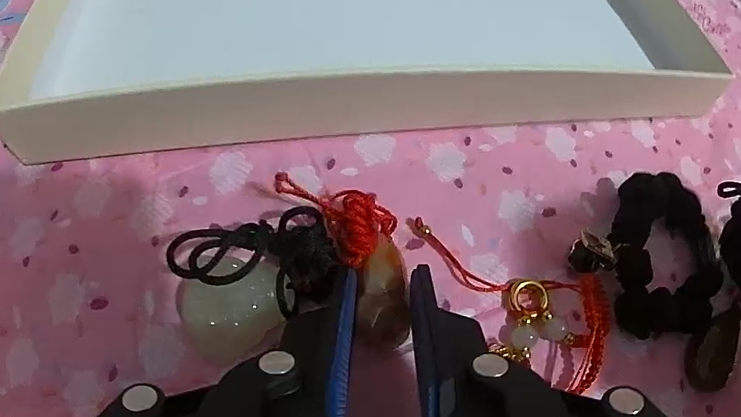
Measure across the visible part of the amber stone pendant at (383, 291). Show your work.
Physical size ~ 3.3 cm
Opposite edges: (383, 236), (383, 348)
Size in pixels = 348 - 236 = 112 px
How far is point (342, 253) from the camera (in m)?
0.13
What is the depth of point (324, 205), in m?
0.14
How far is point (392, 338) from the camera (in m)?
0.12
